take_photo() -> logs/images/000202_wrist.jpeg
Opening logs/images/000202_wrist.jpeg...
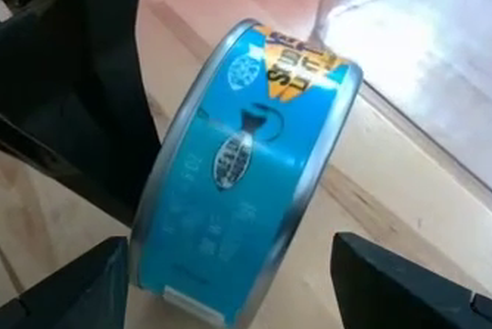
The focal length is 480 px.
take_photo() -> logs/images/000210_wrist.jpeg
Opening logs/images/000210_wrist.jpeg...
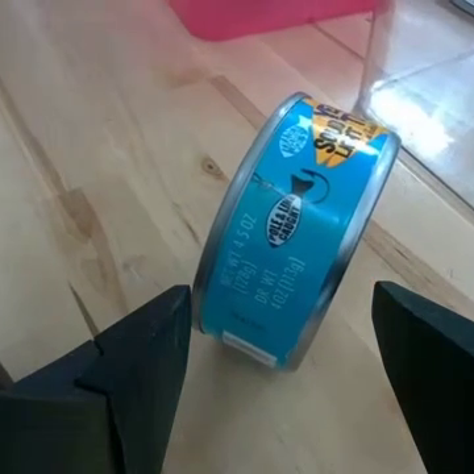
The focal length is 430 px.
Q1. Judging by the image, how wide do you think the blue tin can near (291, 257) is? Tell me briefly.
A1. Around 34 mm across.

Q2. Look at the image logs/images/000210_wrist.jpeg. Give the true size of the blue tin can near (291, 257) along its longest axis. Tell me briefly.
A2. Estimated 72 mm.

